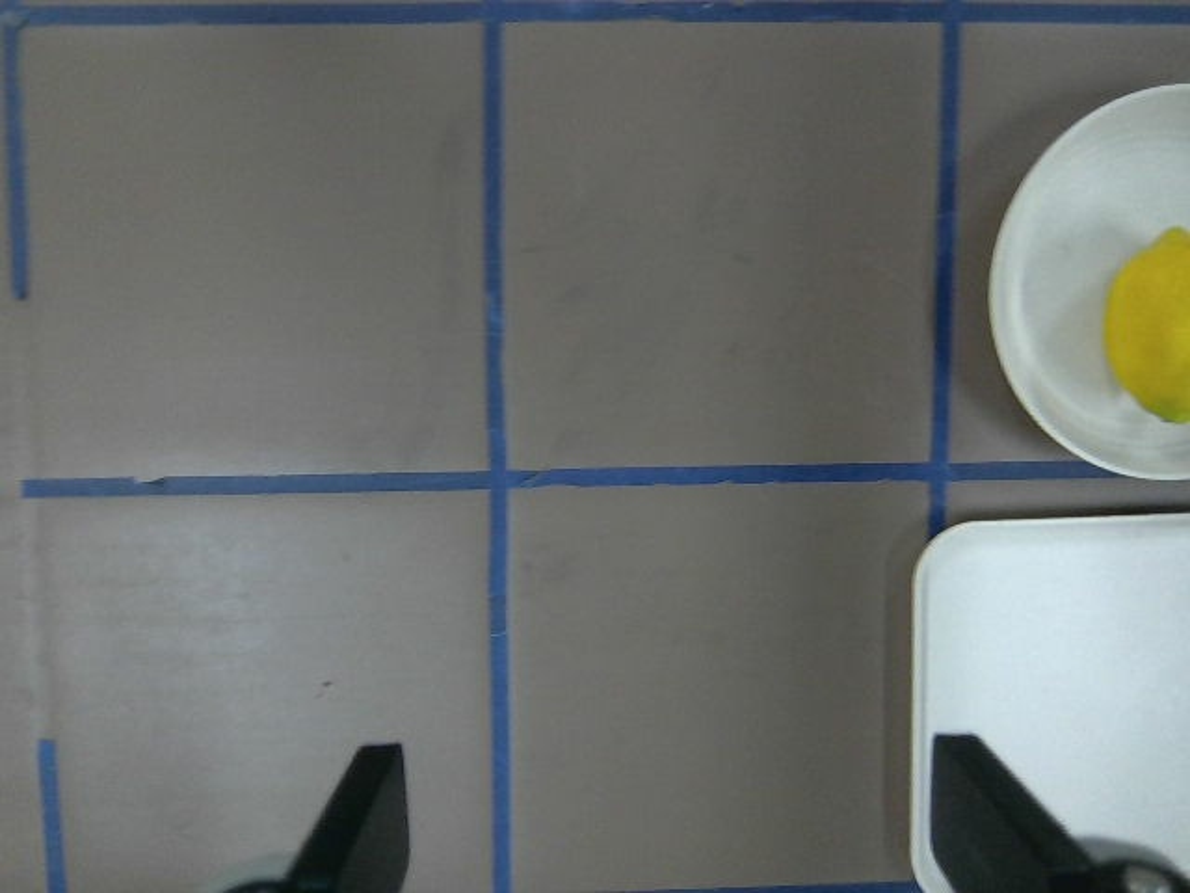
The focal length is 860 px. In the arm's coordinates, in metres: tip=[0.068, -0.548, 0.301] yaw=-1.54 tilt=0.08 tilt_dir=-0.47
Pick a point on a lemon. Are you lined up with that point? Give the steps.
Lemon: at (1146, 326)
Going straight down, the gripper lands at: (605, 539)
Gap right in the picture ≈ 0.260 m
Gap up in the picture ≈ 0.101 m
Picture right, in the arm's axes = (cos(yaw), sin(yaw)) = (cos(-1.54), sin(-1.54)) = (0.031, -1.000)
Picture up, in the arm's axes = (-sin(yaw), cos(yaw)) = (1.000, 0.031)
Move = gap right · picture right + gap up · picture up = 0.260 · (0.031, -1.000) + 0.101 · (1.000, 0.031) = (0.109, -0.257) m
Target = tip + move = (0.068, -0.548) + (0.109, -0.257) = (0.177, -0.805) m
Distance to move = √(0.109² + (-0.257)²) = 0.279 m
Lined up (within 0.02 m)? 0.279 ≥ 0.02, so no
